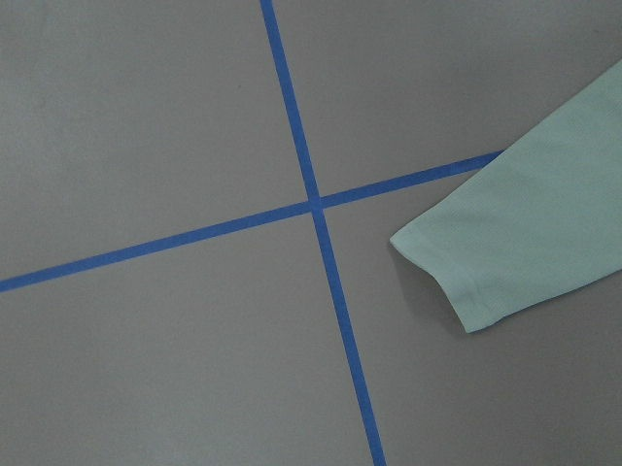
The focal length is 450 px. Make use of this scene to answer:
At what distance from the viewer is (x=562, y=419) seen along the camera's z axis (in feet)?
1.192

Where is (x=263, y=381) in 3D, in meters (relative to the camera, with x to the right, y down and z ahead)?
(-0.040, 0.122, 0.378)

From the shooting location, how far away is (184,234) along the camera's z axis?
1.261 feet

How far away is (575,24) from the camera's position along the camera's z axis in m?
0.367

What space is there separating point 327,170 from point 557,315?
221 mm

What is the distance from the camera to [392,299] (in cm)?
37.3

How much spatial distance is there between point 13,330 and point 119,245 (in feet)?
0.397

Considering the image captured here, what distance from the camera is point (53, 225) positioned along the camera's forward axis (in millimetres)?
391

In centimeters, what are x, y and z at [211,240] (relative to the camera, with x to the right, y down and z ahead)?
(-8.5, 0.4, 38.3)

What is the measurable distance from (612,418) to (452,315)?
0.152 meters

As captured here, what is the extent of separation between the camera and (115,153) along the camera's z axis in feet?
1.276

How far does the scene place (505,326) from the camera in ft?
1.206

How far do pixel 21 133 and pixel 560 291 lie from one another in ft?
1.551

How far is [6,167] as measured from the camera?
394 mm

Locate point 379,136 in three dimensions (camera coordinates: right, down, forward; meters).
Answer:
(0.056, -0.083, 0.376)

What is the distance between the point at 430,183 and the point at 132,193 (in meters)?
0.251

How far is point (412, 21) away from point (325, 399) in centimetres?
32.2

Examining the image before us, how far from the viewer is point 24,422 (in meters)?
0.390
